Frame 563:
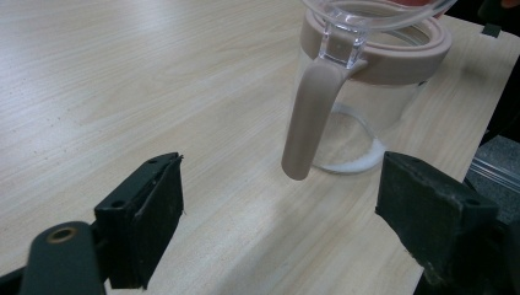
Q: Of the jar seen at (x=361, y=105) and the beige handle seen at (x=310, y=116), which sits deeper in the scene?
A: the jar
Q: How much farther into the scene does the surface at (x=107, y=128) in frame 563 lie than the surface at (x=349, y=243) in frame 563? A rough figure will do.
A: 5 cm
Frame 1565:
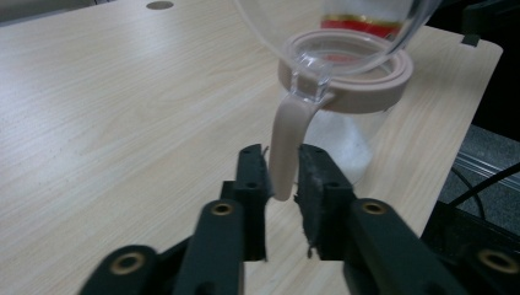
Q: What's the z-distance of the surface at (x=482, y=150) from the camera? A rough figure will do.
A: 101 cm
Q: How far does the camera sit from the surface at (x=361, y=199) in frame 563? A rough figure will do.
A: 18 cm
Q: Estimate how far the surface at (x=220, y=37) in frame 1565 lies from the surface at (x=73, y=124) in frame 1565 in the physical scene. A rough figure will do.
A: 24 cm
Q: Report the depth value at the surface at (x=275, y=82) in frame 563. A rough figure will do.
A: 27 cm
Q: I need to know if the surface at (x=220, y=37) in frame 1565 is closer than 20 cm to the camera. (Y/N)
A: N
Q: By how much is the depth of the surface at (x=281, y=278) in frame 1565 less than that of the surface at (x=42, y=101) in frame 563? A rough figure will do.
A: 6 cm
